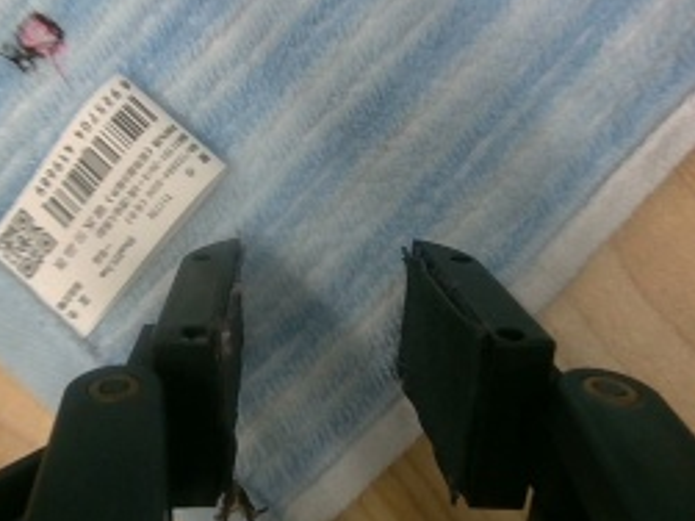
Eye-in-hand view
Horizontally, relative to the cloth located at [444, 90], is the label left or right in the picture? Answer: left
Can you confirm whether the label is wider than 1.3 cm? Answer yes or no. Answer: yes
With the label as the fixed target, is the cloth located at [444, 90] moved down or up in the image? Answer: down
